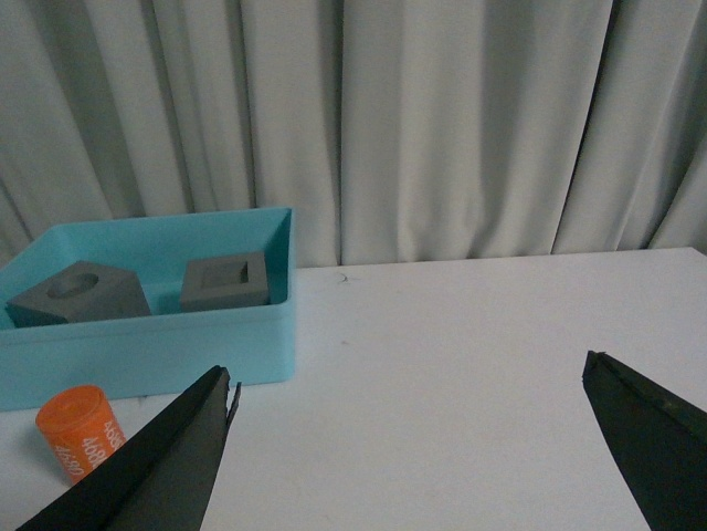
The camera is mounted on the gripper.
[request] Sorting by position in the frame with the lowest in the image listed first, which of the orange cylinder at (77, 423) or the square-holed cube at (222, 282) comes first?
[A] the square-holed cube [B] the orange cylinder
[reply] B
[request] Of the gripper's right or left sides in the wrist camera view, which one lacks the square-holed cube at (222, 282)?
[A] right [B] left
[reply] A
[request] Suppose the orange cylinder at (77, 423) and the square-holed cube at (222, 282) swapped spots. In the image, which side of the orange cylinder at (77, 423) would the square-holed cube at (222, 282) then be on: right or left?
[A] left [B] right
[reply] A
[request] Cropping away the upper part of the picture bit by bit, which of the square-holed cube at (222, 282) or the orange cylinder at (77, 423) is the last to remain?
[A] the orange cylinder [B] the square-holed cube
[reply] A
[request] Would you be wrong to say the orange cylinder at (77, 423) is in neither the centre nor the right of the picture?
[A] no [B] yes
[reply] A
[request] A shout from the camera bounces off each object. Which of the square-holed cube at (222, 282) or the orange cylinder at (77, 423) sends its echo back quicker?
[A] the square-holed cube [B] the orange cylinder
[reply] B
